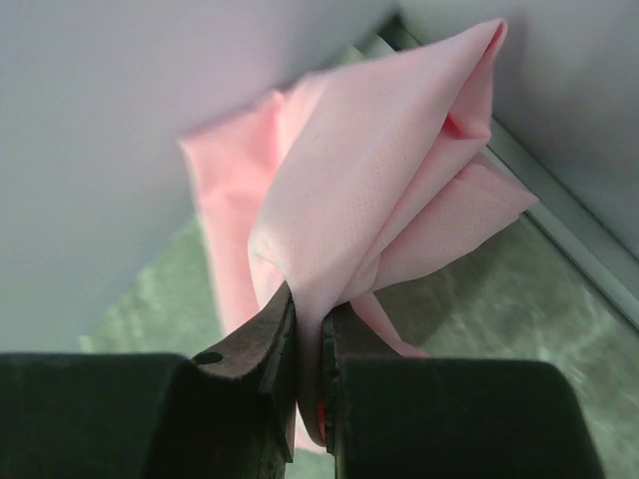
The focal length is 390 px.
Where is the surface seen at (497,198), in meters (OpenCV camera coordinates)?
(0.073, -0.017, 0.167)

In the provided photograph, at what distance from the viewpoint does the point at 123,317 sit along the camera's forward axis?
32.7cm

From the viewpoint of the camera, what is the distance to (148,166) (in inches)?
9.04

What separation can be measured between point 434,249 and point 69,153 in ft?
0.58

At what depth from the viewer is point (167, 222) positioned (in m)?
0.29

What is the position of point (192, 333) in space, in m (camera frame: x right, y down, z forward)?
(-0.104, 0.074, 0.301)

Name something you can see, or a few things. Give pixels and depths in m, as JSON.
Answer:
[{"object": "crumpled light pink t-shirt", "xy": [369, 180], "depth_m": 0.124}]

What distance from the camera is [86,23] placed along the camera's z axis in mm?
146

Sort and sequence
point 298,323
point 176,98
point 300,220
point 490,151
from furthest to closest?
point 490,151, point 176,98, point 300,220, point 298,323

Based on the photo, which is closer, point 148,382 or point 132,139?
point 148,382

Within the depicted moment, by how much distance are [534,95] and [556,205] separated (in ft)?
0.20

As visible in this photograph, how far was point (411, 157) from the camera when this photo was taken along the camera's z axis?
0.13m

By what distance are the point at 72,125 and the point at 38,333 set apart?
0.21m

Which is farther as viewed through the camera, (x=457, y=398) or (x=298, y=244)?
(x=298, y=244)

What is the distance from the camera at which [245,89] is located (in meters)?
0.23

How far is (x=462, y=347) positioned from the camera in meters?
0.23

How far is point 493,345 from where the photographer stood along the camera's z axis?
22.6 centimetres
